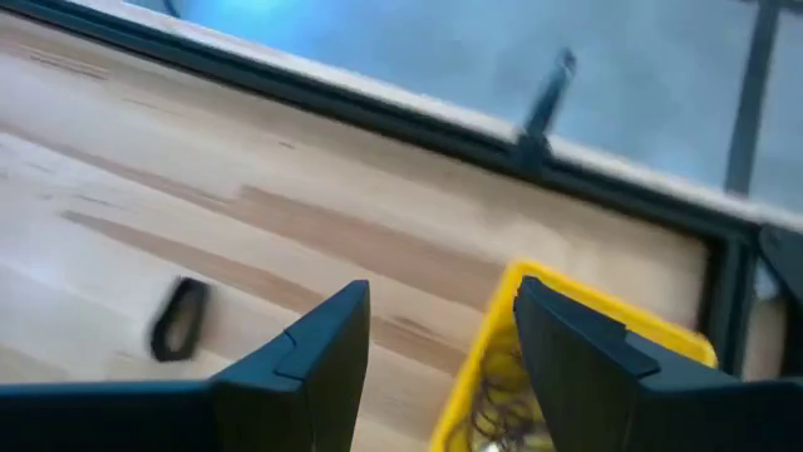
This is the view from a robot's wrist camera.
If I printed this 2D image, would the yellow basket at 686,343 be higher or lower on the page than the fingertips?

lower

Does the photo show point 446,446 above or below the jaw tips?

below

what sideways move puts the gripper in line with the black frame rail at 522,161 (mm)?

right 65 mm

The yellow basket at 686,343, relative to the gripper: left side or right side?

right

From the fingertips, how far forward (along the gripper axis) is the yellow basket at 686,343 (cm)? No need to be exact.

~8 cm

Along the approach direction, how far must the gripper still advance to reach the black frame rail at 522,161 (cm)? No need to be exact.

~18 cm

